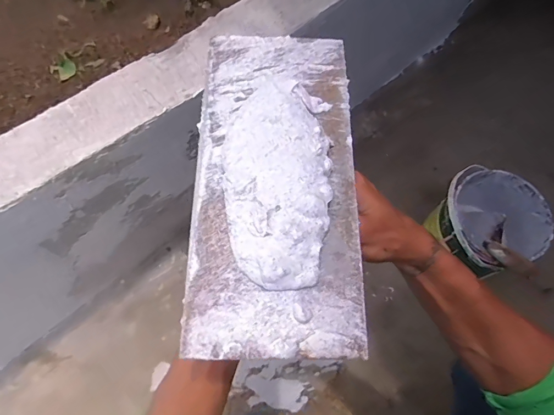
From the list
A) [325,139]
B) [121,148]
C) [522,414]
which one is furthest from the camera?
[121,148]

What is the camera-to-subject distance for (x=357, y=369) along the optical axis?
760 millimetres

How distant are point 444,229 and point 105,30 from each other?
66.3 cm

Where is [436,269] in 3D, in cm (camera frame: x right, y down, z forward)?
(13.2, 5.2, 32.4)

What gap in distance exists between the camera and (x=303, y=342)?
230mm

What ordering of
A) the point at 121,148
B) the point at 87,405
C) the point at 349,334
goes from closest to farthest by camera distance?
1. the point at 349,334
2. the point at 121,148
3. the point at 87,405

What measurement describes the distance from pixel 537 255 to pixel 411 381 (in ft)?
1.052

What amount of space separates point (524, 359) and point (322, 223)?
24.1cm

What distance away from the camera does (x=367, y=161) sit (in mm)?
952

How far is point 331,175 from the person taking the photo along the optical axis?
10.69 inches

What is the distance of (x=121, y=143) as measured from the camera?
51.2 cm

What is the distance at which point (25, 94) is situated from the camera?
568 millimetres

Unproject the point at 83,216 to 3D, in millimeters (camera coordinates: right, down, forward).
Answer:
(-283, 12, 571)

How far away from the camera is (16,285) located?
2.388 feet

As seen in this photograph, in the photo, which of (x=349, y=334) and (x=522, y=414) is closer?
(x=349, y=334)

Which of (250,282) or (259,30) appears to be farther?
(259,30)

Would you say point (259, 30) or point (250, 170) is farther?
point (259, 30)

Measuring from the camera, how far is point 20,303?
2.412 ft

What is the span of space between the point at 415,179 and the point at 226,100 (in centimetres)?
72.2

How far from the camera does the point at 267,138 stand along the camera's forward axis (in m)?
0.263

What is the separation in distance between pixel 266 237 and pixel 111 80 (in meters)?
0.427

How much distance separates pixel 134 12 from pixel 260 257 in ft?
1.861

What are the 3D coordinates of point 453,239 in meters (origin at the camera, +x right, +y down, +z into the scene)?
(0.307, 0.056, 0.679)
